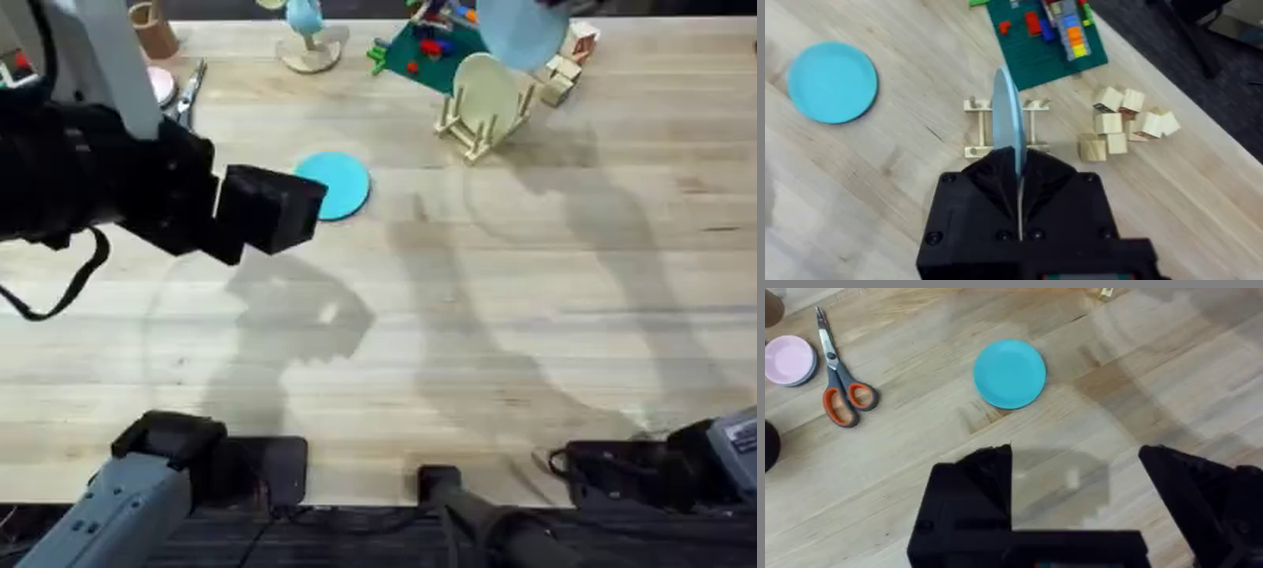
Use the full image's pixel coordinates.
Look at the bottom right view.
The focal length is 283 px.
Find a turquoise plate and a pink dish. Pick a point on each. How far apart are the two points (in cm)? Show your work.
Turquoise plate: pixel (1010, 373), depth ≈ 45.5 cm
Pink dish: pixel (788, 359), depth ≈ 44.8 cm
Difference across the image ≈ 35.3 cm
Depth difference = 45.5 − 44.8 = 0.7 cm
Distance = √(difference across the image² + depth difference²) = √(35.3² + 0.7²) = 35.3 cm
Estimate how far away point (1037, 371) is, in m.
0.454
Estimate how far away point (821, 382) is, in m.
0.453
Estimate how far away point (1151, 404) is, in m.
0.454
